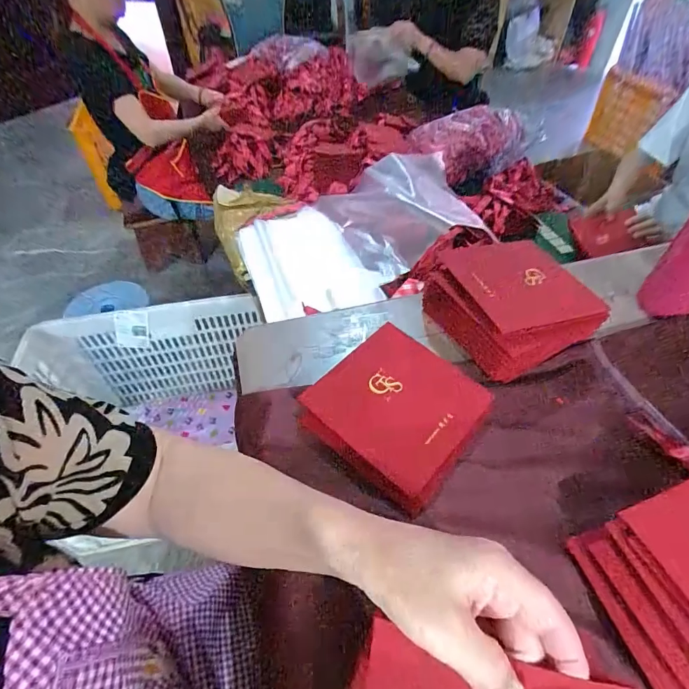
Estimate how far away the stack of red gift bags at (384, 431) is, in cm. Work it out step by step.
Opposite edges: (302, 391), (435, 495)
True size ~ 16.4 cm
Size in pixels = sqrt((435 - 302)**2 + (495 - 391)**2) = 169 px
Focal length ~ 400 px
Depth = focal length * true size / size in pixels = 400 * 16.4 / 169 = 38.8 cm
